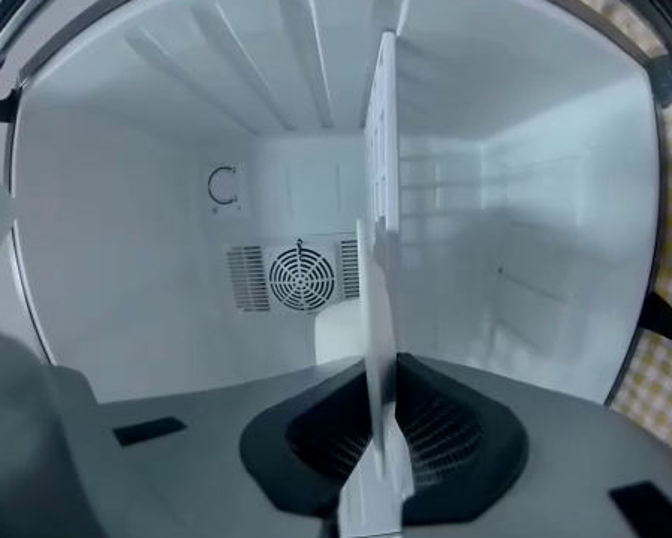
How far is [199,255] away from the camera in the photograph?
281 mm

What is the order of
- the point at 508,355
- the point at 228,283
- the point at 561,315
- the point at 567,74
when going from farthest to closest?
the point at 228,283 → the point at 508,355 → the point at 561,315 → the point at 567,74

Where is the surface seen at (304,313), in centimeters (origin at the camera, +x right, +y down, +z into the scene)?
(-4.2, 5.9, 30.3)

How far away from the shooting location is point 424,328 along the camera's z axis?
30.2 centimetres

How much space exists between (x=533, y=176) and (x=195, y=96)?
0.307 metres

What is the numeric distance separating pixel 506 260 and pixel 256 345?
0.355m

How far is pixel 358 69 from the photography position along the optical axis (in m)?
0.112

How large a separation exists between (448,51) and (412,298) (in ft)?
0.878

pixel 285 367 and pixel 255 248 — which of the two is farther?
pixel 285 367

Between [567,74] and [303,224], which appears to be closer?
[567,74]

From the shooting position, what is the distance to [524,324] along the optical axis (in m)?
0.197

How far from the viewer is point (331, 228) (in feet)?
0.885

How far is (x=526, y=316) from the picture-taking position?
195 mm

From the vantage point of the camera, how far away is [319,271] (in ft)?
0.918

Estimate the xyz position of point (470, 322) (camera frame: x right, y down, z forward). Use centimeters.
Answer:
(19.3, 8.4, 29.2)

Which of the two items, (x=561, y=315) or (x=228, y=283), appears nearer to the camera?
(x=561, y=315)

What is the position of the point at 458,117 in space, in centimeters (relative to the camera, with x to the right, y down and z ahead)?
(11.4, -14.8, 17.0)

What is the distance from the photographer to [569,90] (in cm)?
7.8

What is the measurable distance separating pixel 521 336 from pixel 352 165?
283 mm

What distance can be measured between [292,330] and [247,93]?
0.272m

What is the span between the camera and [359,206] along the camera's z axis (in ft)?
0.847

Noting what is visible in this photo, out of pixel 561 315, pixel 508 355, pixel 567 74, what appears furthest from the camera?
pixel 508 355

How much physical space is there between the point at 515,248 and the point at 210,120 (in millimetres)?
342
